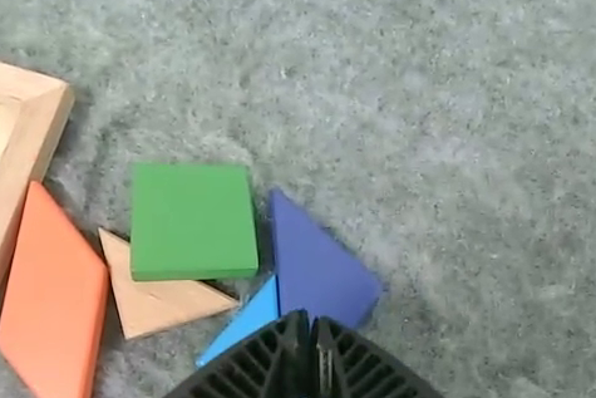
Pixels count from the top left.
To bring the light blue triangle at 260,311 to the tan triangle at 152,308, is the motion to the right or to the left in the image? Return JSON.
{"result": "left"}
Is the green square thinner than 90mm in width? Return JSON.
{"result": true}
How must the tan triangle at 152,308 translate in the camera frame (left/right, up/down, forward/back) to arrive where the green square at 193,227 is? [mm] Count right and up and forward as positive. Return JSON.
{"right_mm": 11, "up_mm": 23, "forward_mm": 1}
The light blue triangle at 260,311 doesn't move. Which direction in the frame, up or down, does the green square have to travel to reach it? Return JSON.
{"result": "down"}
